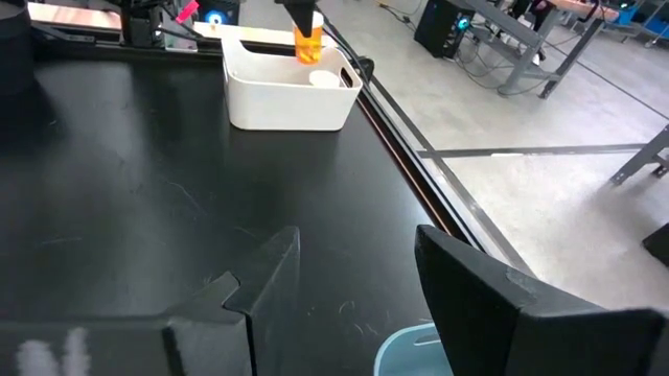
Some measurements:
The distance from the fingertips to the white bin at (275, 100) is 38.8 centimeters.
